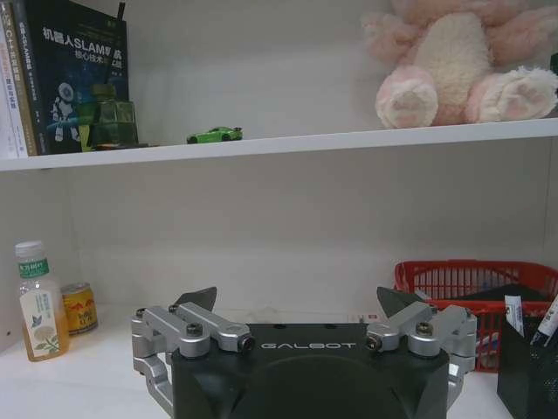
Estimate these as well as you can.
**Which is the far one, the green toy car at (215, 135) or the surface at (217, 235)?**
The surface at (217, 235).

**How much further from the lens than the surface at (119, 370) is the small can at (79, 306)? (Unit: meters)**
0.112 m.

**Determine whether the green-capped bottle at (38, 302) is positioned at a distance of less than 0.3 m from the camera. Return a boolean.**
False

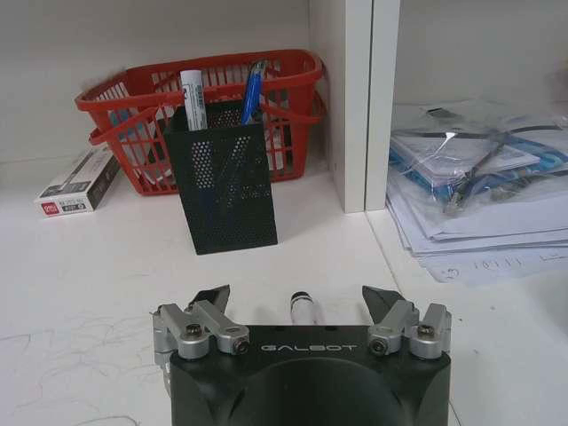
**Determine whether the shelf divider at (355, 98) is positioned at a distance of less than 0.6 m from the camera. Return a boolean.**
True

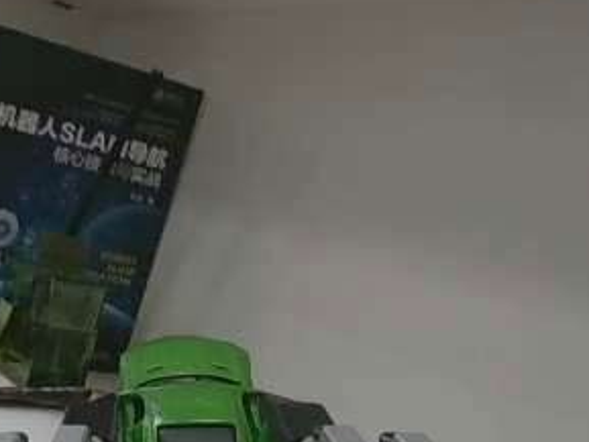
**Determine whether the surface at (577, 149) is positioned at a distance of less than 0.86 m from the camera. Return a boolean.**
True

